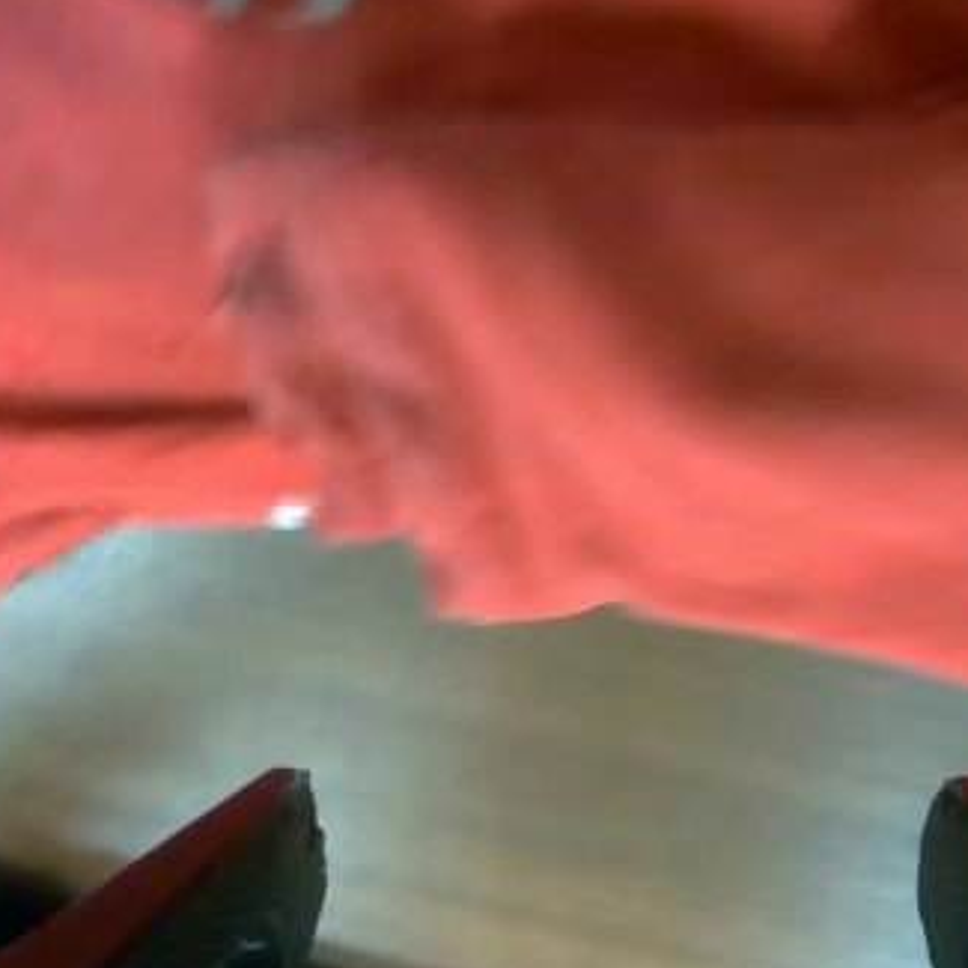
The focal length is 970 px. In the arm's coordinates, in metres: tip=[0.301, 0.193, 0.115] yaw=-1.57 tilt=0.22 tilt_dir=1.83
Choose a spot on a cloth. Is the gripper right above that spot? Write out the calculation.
Cloth: pixel (752, 275)
Spot straight below the gripper: (735, 411)
Gap right in the picture ~ 0.001 m
Gap up in the picture ~ 0.024 m
Picture right, in the arm's axes = (cos(yaw), sin(yaw)) = (cos(-1.57), sin(-1.57)) = (0.001, -1.000)
Picture up, in the arm's axes = (-sin(yaw), cos(yaw)) = (1.000, 0.001)
Move = gap right * picture right + gap up * picture up = 0.001 * (0.001, -1.000) + 0.024 * (1.000, 0.001) = (0.024, -0.001) m
Goal = tip + move = (0.301, 0.193) + (0.024, -0.001) = (0.325, 0.192) m
Distance to move = sqrt(0.024**2 + (-0.001)**2) = 0.024 m
Lined up (within 0.02 m)? 0.024 >= 0.02, so no
